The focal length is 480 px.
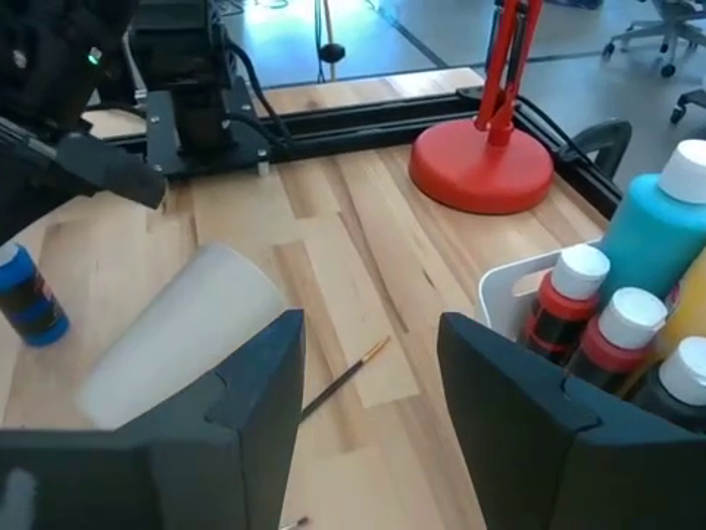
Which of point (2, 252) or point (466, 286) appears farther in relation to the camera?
point (466, 286)

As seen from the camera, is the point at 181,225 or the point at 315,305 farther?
the point at 181,225

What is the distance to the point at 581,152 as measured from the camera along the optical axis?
50.6 cm

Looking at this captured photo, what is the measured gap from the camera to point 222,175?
1.659 ft

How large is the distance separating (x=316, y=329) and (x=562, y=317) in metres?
0.17

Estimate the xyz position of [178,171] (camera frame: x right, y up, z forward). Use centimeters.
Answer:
(-17.4, 9.3, 46.8)

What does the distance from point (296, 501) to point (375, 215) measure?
0.27 meters

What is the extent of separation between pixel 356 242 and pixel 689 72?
3.24m

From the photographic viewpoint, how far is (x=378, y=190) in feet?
1.62

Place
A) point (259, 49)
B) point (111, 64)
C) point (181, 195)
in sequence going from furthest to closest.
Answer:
1. point (259, 49)
2. point (181, 195)
3. point (111, 64)

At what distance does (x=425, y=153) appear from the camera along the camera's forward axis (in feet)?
1.63

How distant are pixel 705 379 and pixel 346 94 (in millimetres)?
540

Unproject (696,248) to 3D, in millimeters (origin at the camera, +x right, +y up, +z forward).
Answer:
(179, 9, 254)

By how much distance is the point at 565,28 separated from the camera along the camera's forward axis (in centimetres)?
334.0

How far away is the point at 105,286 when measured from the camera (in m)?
0.39

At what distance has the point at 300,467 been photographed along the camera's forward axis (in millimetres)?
288

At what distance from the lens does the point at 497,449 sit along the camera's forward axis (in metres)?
0.08
